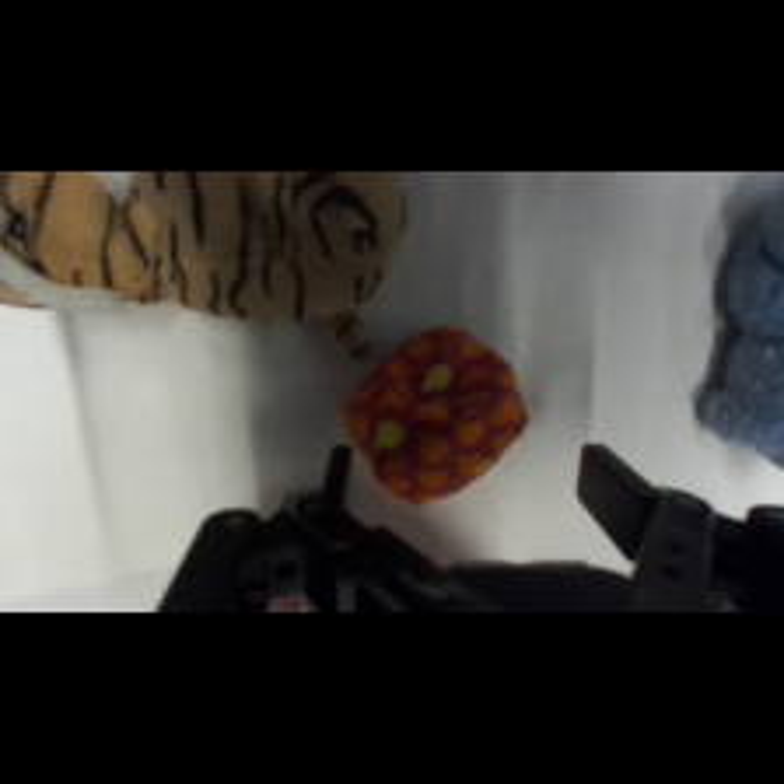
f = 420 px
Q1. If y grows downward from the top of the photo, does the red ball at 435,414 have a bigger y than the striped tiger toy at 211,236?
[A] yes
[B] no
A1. [A] yes

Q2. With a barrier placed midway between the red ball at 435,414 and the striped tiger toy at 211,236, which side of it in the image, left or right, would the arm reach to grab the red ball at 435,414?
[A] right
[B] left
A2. [A] right

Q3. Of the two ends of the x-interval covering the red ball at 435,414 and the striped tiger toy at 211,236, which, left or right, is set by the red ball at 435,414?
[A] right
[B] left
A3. [A] right

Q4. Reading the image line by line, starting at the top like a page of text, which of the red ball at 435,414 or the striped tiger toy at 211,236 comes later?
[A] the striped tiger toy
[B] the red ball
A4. [B] the red ball

